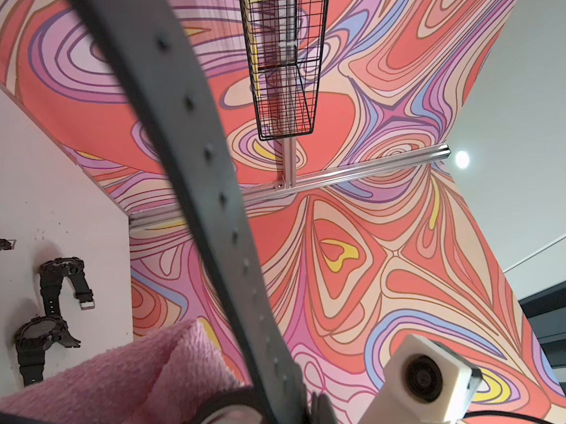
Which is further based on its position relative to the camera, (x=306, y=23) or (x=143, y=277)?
(x=143, y=277)

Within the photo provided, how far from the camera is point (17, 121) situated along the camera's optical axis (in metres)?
0.528

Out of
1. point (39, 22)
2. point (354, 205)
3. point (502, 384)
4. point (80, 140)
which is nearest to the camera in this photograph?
point (39, 22)

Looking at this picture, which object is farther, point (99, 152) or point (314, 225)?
point (314, 225)

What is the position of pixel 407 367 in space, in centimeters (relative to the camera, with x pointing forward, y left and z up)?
(17.1, -6.7, -7.8)

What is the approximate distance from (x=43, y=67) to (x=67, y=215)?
22.7 cm

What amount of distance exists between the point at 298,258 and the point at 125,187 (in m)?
0.464

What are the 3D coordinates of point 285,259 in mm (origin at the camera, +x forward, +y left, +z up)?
(879, -8, -120)

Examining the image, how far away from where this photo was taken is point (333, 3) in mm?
577

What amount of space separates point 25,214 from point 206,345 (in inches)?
19.61

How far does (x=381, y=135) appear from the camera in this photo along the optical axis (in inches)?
35.78

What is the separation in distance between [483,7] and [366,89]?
0.259 metres

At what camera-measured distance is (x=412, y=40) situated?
0.683m

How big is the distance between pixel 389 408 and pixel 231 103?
63.1 centimetres

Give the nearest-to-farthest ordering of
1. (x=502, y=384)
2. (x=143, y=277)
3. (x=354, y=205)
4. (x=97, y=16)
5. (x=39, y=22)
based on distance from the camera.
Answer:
(x=97, y=16) < (x=39, y=22) < (x=502, y=384) < (x=143, y=277) < (x=354, y=205)

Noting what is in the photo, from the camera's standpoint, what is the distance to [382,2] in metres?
0.598

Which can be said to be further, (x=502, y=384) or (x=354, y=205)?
(x=354, y=205)

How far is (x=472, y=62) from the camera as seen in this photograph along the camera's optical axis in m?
0.771

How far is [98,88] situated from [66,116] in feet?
0.287

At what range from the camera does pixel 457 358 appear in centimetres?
17.2

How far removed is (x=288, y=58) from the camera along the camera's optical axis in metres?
0.584

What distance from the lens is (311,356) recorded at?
2.516 feet

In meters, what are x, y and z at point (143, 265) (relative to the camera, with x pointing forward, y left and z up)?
(0.885, 0.368, -0.136)
